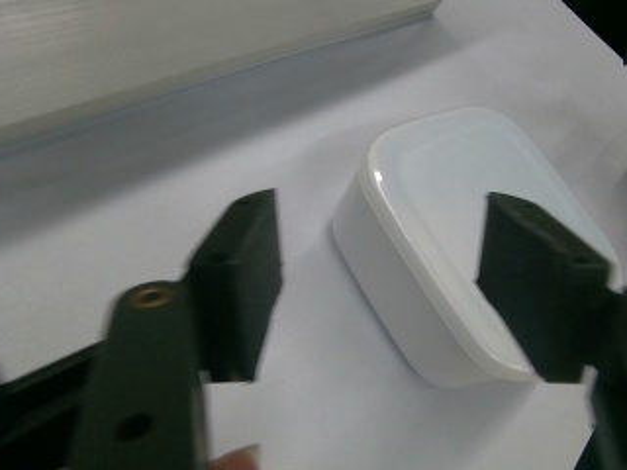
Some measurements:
Along the camera's viewing axis, the point at 447,318 is one hundred sixty-five millimetres out.
The depth at the point at 445,390 is two hundred ten millimetres.
For the point at 26,384 versus the point at 300,46, closer to the camera is the point at 26,384.
The depth at the point at 430,232 is one hundred seventy-five millimetres.
A string stretched from the point at 447,318 to the point at 300,46 would measure two hundred eight millimetres.
